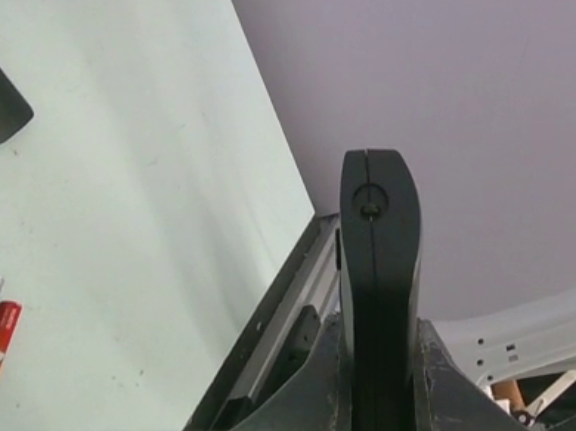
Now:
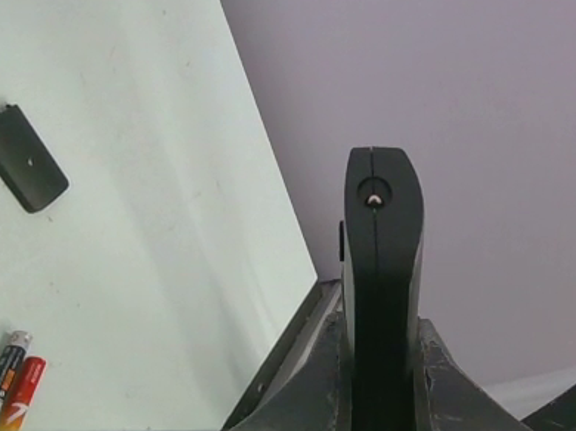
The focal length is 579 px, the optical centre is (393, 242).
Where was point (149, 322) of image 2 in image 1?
[136, 262]
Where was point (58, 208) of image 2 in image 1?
[24, 141]
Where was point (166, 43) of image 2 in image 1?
out of view
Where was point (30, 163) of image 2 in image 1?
out of view
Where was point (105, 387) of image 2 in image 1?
[91, 331]
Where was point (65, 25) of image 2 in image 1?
out of view
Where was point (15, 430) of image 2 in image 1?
out of view
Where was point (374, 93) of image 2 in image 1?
[369, 15]
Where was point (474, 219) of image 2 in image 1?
[478, 149]
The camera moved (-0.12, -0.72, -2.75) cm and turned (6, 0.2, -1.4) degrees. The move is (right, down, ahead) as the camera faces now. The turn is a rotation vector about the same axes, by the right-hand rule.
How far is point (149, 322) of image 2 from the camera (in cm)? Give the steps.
In image 1: (136, 262)
Lens distortion: small
Corrected for the turn = (136, 262) rotated by (-6, -0.2, 1.4) degrees = (130, 317)
Shift in x = 130 - 149 = -19 px
Pixels from centre = 130 - 393 = -263 px
Depth = (focal length * move right - pixels from centre * move ahead) / shift = (579 * (-0.12) - (-263) * (-2.75)) / (-19) = (-69.48 - 723.25) / (-19) = -792.73 / (-19) = 41.7 cm
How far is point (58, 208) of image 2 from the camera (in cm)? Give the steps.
In image 1: (24, 141)
Lens distortion: small
Corrected for the turn = (24, 141) rotated by (-6, -0.2, 1.4) degrees = (28, 194)
Shift in x = 28 - 58 = -30 px
Pixels from centre = 28 - 393 = -365 px
Depth = (focal length * move right - pixels from centre * move ahead) / shift = (579 * (-0.12) - (-365) * (-2.75)) / (-30) = (-69.48 - 1003.75) / (-30) = -1073.23 / (-30) = 35.8 cm
